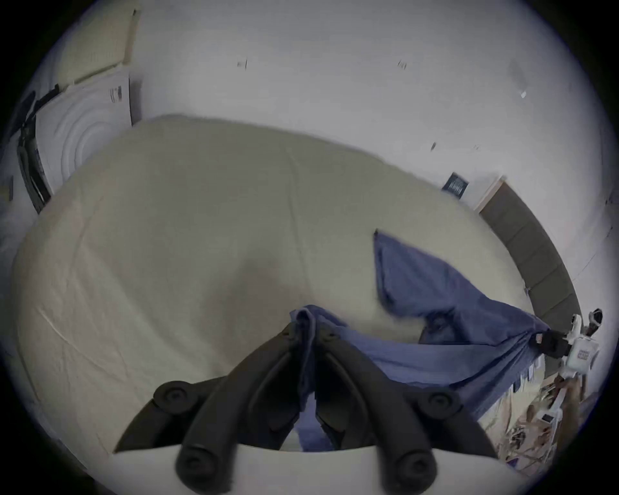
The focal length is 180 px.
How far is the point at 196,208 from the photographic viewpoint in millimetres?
283

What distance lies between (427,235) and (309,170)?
38.8 cm

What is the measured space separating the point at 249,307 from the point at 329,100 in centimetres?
82.3

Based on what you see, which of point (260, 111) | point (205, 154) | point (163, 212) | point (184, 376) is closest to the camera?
point (184, 376)

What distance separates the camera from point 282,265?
0.878 feet

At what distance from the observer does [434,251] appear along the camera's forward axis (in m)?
0.424

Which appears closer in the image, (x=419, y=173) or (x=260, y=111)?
(x=260, y=111)

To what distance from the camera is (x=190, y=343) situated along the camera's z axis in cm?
16.5

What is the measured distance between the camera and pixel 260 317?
213mm

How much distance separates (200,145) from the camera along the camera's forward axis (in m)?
0.431

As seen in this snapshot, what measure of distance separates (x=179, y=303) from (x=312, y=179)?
399mm

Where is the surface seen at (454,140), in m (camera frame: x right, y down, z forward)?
(0.768, -0.573, 0.656)

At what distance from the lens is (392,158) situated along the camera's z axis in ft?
2.610

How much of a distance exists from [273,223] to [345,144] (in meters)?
0.671

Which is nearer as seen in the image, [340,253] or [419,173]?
[340,253]

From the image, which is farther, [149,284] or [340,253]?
[340,253]

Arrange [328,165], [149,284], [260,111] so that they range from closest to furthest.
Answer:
[149,284] → [328,165] → [260,111]

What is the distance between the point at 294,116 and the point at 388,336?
0.854 meters

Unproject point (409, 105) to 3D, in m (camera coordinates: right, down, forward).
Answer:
(0.449, -0.647, 0.579)

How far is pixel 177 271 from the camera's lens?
21.0 centimetres

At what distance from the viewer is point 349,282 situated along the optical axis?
284 millimetres

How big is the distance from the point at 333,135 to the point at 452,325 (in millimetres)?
831

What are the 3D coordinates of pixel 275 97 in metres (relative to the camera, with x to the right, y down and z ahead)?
(-0.145, -0.645, 0.601)
